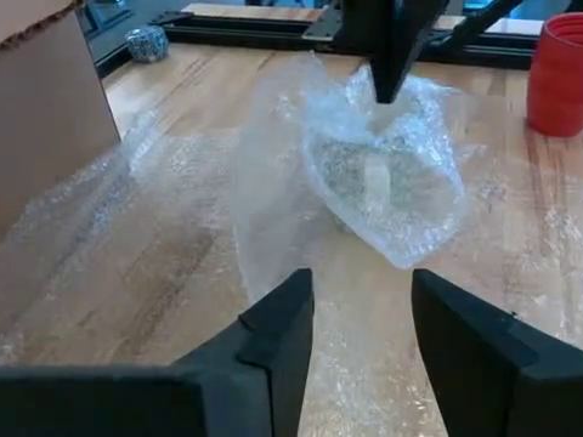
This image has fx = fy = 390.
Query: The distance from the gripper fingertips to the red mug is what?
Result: around 381 mm
